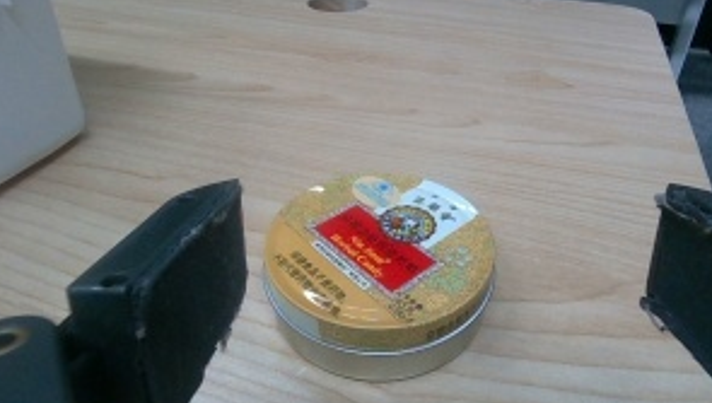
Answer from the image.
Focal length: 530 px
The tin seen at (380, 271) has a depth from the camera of 0.150 m.
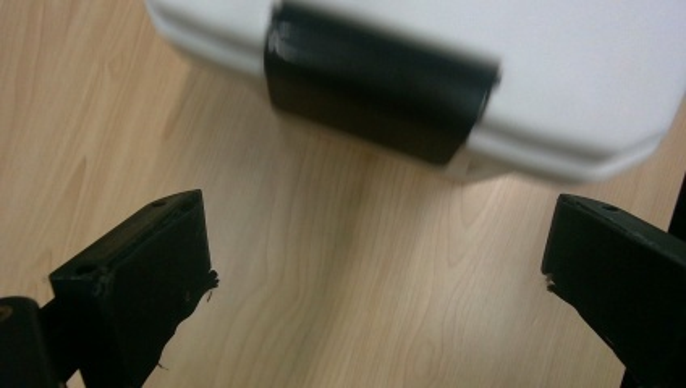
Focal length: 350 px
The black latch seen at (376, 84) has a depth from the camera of 0.102 m.
